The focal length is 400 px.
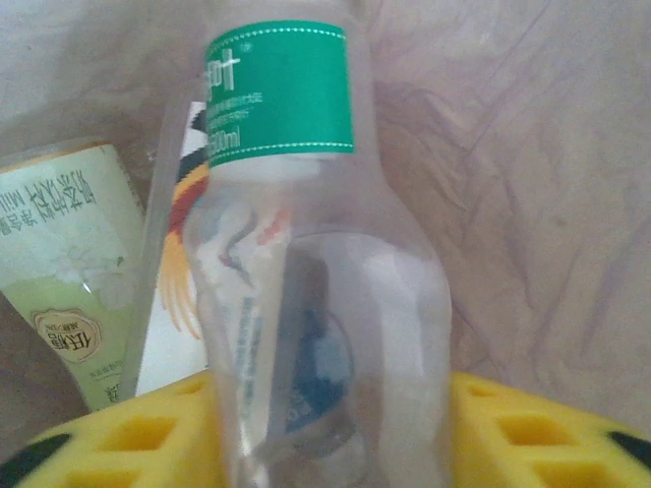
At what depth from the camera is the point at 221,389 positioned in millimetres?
75

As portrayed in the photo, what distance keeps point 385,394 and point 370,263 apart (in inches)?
1.00

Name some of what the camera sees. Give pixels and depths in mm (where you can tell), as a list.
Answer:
- green-labelled bottle (326, 305): 76 mm
- pale-green-labelled bottle (71, 276)
- clear bottle (326, 336)

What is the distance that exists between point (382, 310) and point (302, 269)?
1.8 cm

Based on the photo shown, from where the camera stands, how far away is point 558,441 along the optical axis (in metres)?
0.068

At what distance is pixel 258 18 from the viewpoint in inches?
3.34

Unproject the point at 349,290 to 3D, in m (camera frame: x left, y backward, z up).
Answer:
(-0.004, -0.077, -0.009)

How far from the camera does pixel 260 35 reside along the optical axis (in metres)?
0.084

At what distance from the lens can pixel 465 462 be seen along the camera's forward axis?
7.6 cm

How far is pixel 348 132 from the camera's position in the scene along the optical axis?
87 mm

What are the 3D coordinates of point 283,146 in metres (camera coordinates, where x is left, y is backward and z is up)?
(0.010, -0.082, 0.020)

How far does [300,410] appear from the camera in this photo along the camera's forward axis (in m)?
0.073

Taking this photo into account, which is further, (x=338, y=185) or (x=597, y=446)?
(x=338, y=185)

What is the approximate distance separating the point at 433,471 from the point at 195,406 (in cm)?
4.9

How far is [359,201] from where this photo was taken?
83mm

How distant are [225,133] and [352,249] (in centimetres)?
3.8
